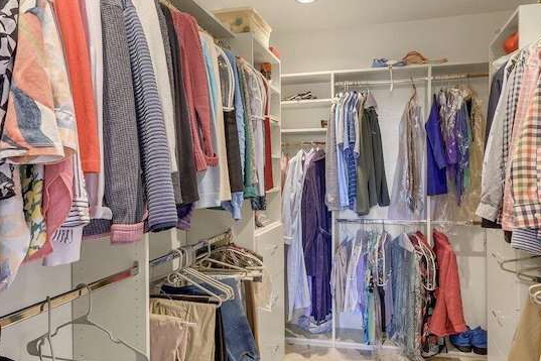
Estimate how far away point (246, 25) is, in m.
2.408
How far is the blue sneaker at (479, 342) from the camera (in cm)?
318.8
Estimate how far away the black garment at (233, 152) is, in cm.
174.8
